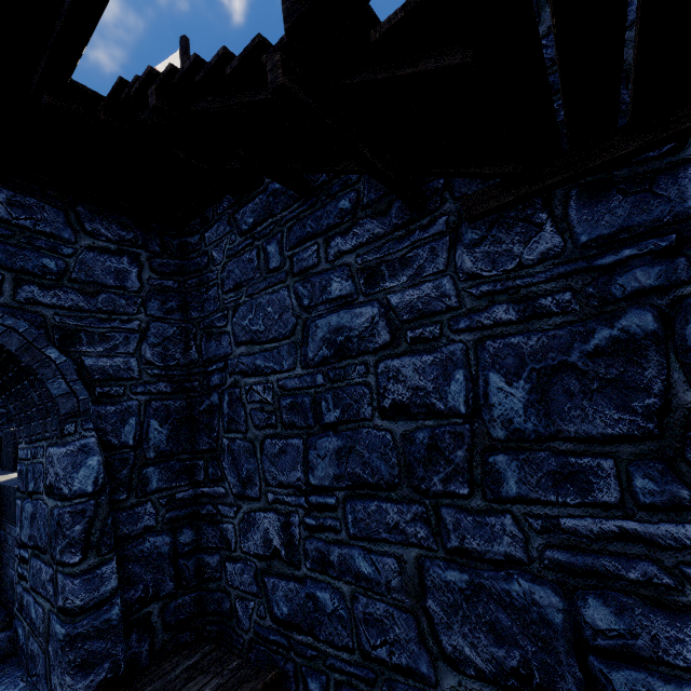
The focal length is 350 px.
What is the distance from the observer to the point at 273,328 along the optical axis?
4.24 metres

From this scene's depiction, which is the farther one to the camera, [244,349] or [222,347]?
[222,347]

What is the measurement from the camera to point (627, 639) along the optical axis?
2.12m

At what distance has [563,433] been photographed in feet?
7.81

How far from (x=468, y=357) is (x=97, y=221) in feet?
16.6

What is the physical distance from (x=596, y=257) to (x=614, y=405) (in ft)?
3.22

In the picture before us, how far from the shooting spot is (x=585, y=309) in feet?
7.68

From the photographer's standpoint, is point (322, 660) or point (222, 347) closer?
point (322, 660)

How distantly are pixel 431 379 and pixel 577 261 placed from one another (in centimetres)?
136

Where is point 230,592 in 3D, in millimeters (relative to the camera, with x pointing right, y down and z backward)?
(-1490, 3197, -4477)

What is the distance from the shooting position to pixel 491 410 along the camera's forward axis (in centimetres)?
267

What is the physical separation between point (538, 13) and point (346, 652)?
5737mm

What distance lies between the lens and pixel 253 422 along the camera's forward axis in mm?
4379

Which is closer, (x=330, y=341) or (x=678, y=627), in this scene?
(x=678, y=627)

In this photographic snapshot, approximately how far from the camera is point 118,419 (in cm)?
441

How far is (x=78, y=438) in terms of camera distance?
3912 millimetres

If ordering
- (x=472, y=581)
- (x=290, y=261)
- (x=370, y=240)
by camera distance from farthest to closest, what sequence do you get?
(x=290, y=261)
(x=370, y=240)
(x=472, y=581)

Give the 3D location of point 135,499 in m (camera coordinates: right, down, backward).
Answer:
(-2.67, 1.96, -4.39)

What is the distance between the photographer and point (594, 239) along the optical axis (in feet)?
7.65

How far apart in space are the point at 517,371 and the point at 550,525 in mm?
1075

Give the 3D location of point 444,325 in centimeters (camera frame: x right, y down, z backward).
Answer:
(84, -17, -293)

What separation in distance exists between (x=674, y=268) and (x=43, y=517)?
6.44 meters

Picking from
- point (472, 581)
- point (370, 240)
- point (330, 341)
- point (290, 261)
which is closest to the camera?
point (472, 581)
